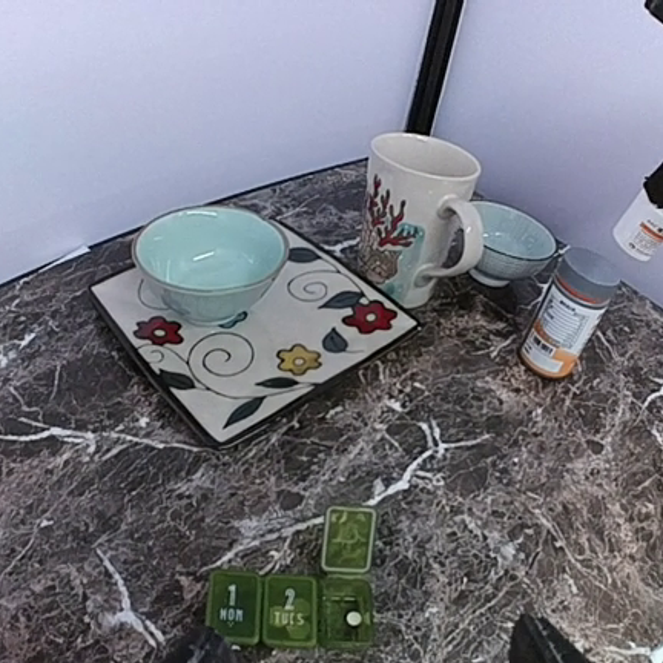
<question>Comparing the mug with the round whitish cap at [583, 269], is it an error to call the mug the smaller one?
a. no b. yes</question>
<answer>b. yes</answer>
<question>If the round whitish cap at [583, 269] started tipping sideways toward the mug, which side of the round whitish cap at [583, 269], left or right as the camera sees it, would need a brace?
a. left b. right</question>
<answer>a. left</answer>
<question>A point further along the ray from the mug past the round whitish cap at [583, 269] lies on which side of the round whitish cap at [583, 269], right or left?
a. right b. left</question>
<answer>a. right</answer>
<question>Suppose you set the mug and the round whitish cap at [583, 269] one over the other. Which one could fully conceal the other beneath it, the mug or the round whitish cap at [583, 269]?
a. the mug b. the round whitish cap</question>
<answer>a. the mug</answer>
